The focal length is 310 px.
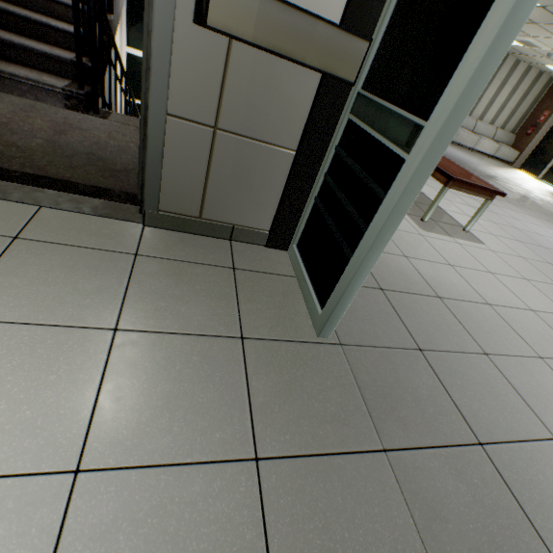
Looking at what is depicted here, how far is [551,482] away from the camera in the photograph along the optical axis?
1.25 meters

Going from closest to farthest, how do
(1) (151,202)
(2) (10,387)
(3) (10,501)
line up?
(3) (10,501), (2) (10,387), (1) (151,202)

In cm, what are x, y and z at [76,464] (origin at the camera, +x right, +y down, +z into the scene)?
(-54, 51, 81)

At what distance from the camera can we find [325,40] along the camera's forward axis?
136 cm

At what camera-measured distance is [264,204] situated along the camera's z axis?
184cm

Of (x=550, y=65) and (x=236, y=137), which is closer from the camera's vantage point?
(x=236, y=137)

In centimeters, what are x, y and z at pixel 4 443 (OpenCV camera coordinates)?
(-73, 45, 80)

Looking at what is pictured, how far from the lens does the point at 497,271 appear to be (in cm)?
300

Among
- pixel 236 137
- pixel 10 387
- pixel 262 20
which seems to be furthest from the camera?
pixel 236 137

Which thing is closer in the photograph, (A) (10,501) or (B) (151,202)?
(A) (10,501)

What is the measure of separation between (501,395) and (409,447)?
77 cm

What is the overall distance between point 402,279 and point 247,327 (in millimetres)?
1358

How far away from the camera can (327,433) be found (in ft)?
3.65

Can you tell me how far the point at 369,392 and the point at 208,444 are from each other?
720mm

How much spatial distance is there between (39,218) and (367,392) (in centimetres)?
179

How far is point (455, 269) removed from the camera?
271cm

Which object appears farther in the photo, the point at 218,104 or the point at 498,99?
the point at 498,99

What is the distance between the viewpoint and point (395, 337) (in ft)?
5.53

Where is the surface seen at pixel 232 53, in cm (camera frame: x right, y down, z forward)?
(-19, -96, 137)

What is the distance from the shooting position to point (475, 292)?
246 centimetres

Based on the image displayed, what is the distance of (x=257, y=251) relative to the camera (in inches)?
76.2

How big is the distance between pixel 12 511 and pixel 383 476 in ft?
3.50

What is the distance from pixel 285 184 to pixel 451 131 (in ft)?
3.11
